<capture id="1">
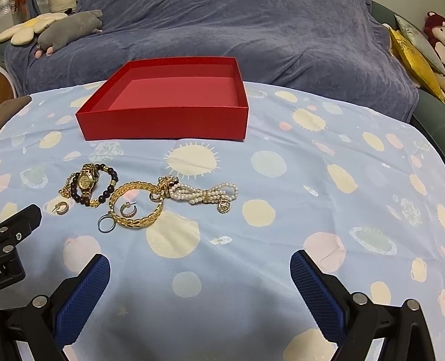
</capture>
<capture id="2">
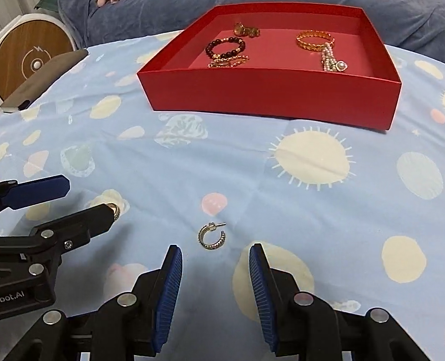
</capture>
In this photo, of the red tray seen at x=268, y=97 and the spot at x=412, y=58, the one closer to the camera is the red tray seen at x=268, y=97.
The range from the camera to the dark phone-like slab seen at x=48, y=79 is 0.416 m.
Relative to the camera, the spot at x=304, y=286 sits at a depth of 0.133 m.
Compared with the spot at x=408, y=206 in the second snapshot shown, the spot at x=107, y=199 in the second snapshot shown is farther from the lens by 0.051 m.
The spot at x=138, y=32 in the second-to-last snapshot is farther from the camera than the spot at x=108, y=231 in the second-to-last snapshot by 0.701 m.
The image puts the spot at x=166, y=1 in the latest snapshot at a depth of 0.769 m.
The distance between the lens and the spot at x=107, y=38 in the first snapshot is 0.811 m.
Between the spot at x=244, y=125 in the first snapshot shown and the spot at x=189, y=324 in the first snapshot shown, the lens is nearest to the spot at x=189, y=324 in the first snapshot shown.
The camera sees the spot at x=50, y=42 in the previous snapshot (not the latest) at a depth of 0.742 m.
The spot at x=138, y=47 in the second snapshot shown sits 0.407 m from the camera.
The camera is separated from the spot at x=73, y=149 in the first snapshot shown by 0.270 m.
